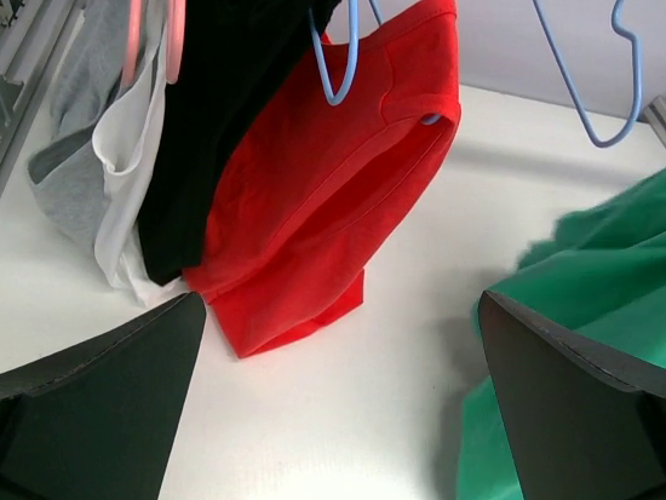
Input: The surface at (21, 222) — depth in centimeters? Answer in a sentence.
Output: It's about 44.8 cm away.
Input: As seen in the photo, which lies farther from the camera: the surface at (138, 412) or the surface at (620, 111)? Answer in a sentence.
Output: The surface at (620, 111) is deeper.
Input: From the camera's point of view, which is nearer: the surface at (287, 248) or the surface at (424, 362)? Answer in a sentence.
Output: It's the surface at (287, 248).
